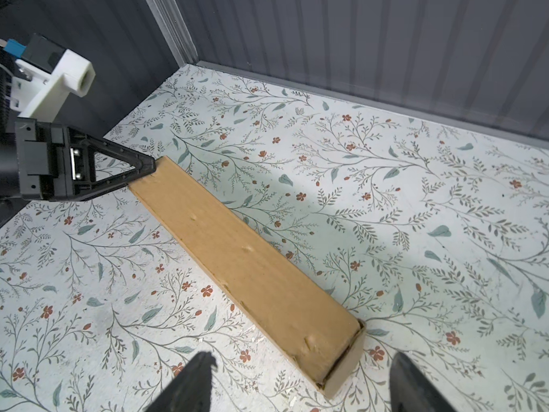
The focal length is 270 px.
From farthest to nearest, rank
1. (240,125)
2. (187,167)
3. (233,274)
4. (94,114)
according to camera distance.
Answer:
(94,114)
(240,125)
(187,167)
(233,274)

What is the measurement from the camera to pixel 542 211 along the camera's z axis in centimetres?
34.4

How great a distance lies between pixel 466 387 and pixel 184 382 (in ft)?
1.091

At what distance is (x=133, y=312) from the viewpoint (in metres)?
0.412

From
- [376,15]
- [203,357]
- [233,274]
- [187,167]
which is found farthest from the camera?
[187,167]

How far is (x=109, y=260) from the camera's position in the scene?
474mm

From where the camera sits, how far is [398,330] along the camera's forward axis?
314 mm

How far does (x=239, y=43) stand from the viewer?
0.681 m

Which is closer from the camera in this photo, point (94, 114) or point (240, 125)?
point (240, 125)

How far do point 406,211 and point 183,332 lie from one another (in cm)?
36.1

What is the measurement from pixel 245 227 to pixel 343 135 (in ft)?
1.102

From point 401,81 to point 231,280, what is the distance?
48.7 centimetres

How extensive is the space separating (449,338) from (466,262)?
0.325 ft

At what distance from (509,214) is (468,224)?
6.0cm

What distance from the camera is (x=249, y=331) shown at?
358 millimetres

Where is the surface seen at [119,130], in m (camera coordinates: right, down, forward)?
(-0.354, -0.162, 0.668)

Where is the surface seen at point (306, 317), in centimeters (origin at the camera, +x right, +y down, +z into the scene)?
(2.4, 7.7, 19.5)

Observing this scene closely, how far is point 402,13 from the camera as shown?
0.423 m

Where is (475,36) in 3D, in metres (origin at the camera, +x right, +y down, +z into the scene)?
(0.305, -0.240, 0.384)

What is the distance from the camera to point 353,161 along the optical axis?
1.533ft

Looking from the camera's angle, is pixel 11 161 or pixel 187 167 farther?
pixel 187 167

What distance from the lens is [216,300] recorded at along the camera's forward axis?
392mm

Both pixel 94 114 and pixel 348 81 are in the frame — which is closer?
pixel 348 81
